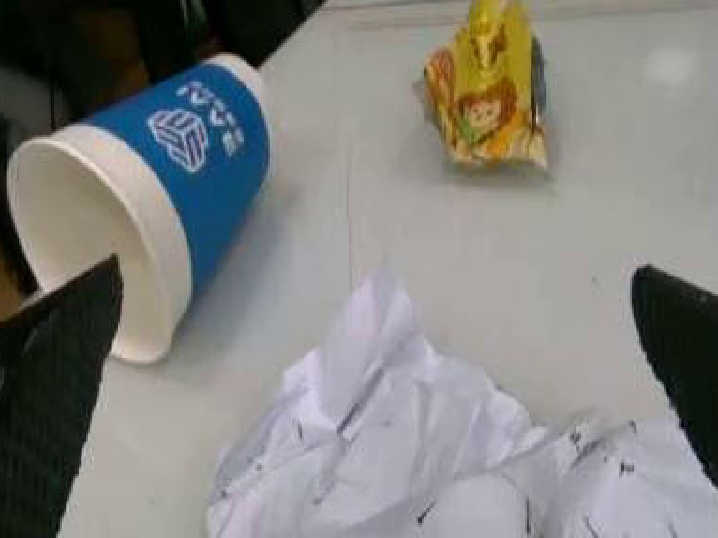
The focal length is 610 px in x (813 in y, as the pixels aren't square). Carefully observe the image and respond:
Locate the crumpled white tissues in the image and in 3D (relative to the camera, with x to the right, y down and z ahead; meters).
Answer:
[450, 514], at (0.025, 0.051, 0.168)

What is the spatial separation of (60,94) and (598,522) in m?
1.674

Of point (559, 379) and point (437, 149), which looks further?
point (437, 149)

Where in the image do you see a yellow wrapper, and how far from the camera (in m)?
(486, 81), 0.314 m

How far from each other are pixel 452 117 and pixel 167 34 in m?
0.792

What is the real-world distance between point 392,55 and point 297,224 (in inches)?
5.72

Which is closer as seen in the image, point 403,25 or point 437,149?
point 437,149

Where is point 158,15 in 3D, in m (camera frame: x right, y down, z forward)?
(-0.321, -0.303, 0.949)

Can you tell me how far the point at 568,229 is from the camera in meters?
0.256

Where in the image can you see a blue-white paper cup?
[150, 203]

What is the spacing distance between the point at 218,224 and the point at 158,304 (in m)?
0.040

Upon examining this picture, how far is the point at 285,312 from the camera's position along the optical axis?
25.4 centimetres

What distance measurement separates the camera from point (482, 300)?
0.782 feet

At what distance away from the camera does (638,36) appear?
1.144ft

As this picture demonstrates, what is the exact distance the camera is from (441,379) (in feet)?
0.685

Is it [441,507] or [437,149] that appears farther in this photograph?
[437,149]

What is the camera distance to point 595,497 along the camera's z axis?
0.160 meters

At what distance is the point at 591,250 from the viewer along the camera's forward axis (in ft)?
0.804

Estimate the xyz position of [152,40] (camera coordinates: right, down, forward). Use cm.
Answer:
(-33.4, -27.6, 95.8)

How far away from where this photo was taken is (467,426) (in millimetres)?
199
